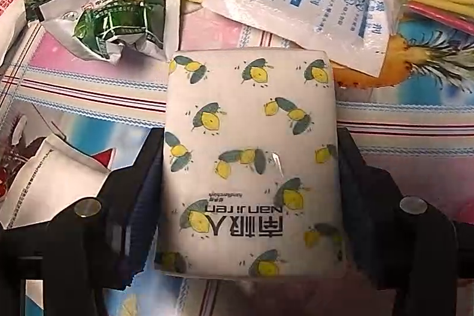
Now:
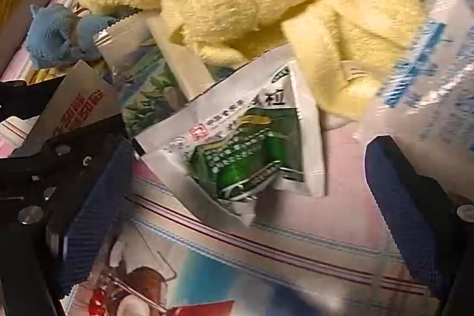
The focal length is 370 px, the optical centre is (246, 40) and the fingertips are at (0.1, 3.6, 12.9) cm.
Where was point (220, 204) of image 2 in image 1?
[96, 52]
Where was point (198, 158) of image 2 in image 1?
[84, 18]
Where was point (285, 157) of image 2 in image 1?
[151, 25]
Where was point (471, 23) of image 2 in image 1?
out of view
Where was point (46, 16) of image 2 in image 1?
out of view
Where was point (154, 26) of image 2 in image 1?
out of view
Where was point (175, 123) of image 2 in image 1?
[70, 0]
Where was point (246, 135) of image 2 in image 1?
[123, 1]
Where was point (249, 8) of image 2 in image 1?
out of view
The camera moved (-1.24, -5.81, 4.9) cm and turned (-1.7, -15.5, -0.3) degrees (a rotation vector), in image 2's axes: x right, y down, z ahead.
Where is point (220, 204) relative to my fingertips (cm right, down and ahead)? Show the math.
Same point in image 1: (96, 52)
Lens distortion: large, but it has little effect on this depth
With the camera's turn undone = (96, 52) rotated by (1.7, 15.5, 0.3) degrees = (203, 40)
Shift in y = 40 - 204 = -164 px
Pixels from centre = 40 - 40 = 0 px
Depth = (focal length * move down - pixels from centre * move ahead) / shift = (370 * (-5.81) - 0 * 4.9) / (-164) = (-2149.7 - 0) / (-164) = -2149.7 / (-164) = 13.1 cm
Right of the camera ~ -1.0 cm
Down from the camera ~ 6.3 cm
Offset = (right, down, depth) - fingertips = (-1.0, 6.3, 13.1) - (0.1, 3.6, 12.9) = (-1.1, 2.7, 0.2) cm
Between the fingers? no
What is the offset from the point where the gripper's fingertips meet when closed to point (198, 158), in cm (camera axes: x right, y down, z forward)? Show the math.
Same point in image 1: (84, 18)
Lens distortion: large, but it has little effect on this depth
With the camera's turn undone = (84, 18) rotated by (1.7, 15.5, 0.3) degrees = (193, 8)
Shift in y = 8 - 158 = -150 px
Pixels from centre = 8 - 40 = -32 px
Depth = (focal length * move down - pixels from centre * move ahead) / shift = (370 * (-5.81) - (-32) * 4.9) / (-150) = (-2149.7 - (-156.8)) / (-150) = -1992.9 / (-150) = 13.3 cm
Right of the camera ~ -1.8 cm
Down from the camera ~ 4.4 cm
Offset = (right, down, depth) - fingertips = (-1.8, 4.4, 13.3) - (0.1, 3.6, 12.9) = (-1.9, 0.8, 0.4) cm
Between the fingers? yes
